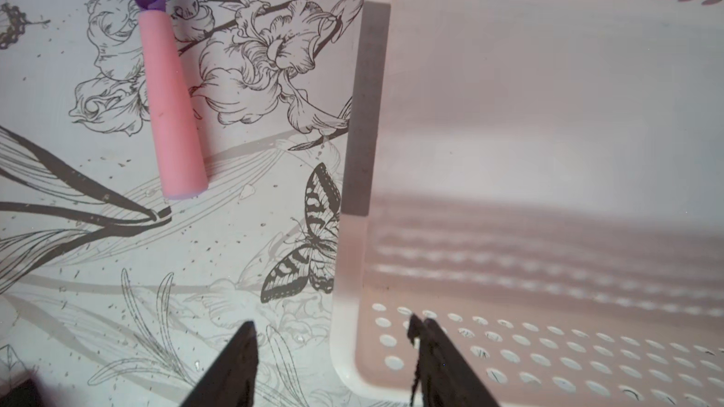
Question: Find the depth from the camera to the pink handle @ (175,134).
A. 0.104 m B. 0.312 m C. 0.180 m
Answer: C.

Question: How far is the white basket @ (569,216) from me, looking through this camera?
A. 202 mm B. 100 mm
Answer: A.

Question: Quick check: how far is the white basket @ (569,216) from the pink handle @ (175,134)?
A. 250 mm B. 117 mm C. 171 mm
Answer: A.

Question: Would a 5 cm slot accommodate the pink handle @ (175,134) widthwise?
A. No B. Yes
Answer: B.

